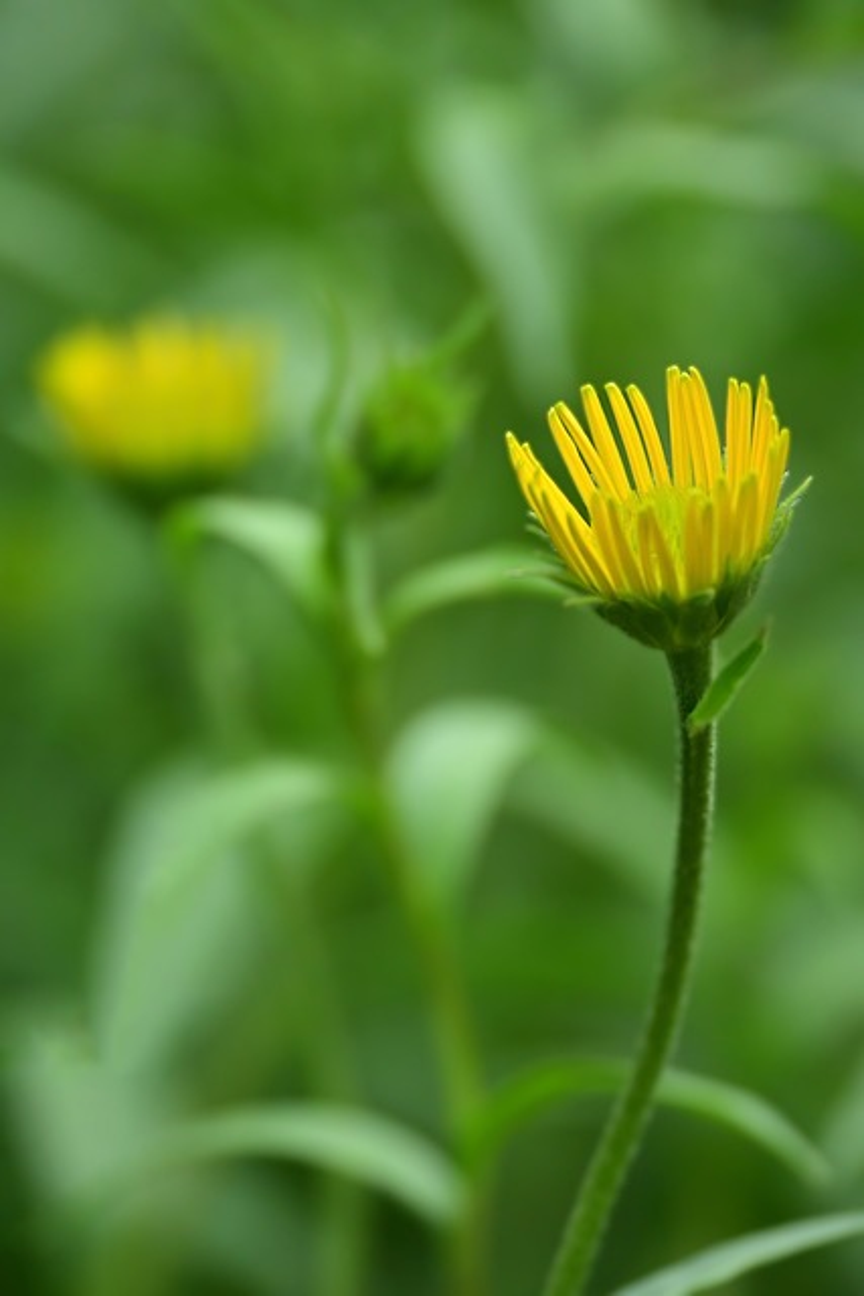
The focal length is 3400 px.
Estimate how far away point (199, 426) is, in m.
0.584
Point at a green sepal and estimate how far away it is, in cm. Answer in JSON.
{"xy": [727, 685], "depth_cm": 35.1}
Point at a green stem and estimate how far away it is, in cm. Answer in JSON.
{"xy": [409, 883], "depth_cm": 50.8}
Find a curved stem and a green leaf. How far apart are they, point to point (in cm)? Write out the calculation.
Curved stem: pixel (666, 991), depth ≈ 36.8 cm
Green leaf: pixel (672, 1094), depth ≈ 41.7 cm
Difference across the image ≈ 1.8 cm
Depth difference = 41.7 - 36.8 = 4.9 cm
Total distance = sqrt(difference across the image^2 + depth difference^2) = sqrt(1.8^2 + 4.9^2) = 5.2 cm
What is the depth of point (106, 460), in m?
0.574
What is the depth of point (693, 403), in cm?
35.6
